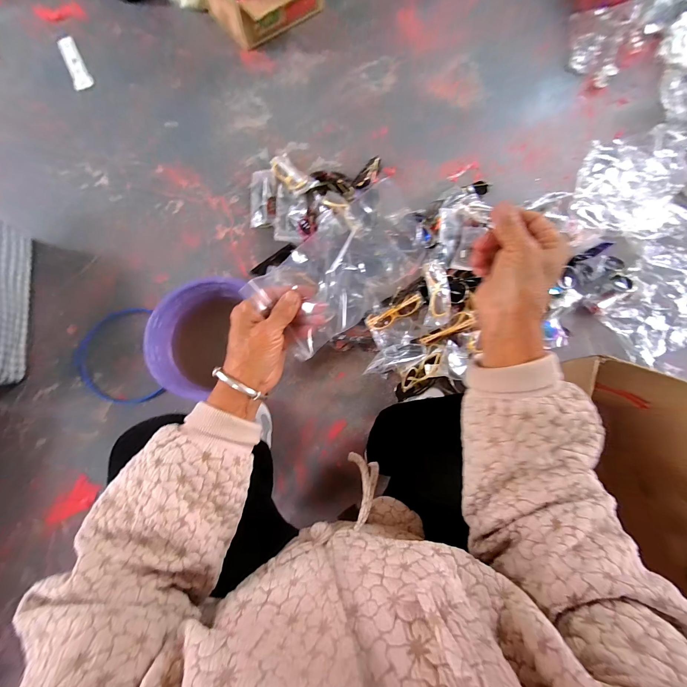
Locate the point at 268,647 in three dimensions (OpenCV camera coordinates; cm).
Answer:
(-4.2, 17.2, 16.5)

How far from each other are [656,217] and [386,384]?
0.92 meters

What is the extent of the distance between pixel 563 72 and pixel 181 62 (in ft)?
4.50

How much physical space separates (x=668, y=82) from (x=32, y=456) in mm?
2084

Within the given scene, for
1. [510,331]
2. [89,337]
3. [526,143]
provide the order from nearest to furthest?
[510,331], [89,337], [526,143]

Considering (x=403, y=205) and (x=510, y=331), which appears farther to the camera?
(x=403, y=205)

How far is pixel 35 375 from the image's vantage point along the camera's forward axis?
29.06 inches

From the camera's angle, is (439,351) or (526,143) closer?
(439,351)

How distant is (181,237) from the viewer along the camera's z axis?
0.86 m

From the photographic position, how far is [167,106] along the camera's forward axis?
0.97 meters

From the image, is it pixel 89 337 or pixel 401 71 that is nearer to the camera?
pixel 89 337

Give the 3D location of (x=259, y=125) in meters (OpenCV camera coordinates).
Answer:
(-0.282, -0.729, 0.978)

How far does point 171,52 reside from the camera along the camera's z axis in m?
1.04

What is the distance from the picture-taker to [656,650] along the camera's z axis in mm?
163

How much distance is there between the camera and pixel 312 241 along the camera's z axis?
829mm

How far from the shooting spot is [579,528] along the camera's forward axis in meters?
0.22

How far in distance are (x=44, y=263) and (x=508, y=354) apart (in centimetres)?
111.9

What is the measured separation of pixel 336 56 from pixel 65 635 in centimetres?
150.3

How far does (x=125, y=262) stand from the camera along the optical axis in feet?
2.74

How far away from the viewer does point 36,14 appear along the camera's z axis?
109.8 centimetres

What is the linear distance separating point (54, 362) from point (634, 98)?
6.652 feet

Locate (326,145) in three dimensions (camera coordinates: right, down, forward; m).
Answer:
(-0.054, -0.636, 0.941)

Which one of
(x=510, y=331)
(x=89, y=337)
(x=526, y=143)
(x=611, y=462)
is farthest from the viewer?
(x=526, y=143)
